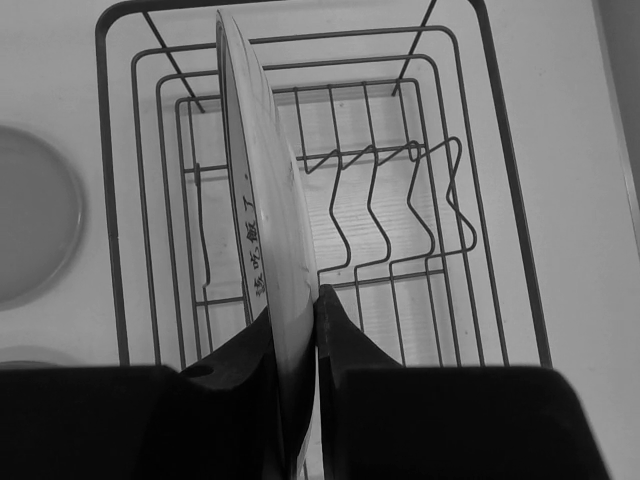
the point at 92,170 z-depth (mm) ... 339
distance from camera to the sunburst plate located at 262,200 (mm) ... 98
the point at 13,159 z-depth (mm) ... 328
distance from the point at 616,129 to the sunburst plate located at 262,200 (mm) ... 422
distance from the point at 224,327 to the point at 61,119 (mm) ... 231
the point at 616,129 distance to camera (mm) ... 378
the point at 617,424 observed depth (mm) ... 349
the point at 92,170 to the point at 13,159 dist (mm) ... 62
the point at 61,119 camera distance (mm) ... 342
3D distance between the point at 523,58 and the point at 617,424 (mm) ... 348
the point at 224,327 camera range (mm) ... 334
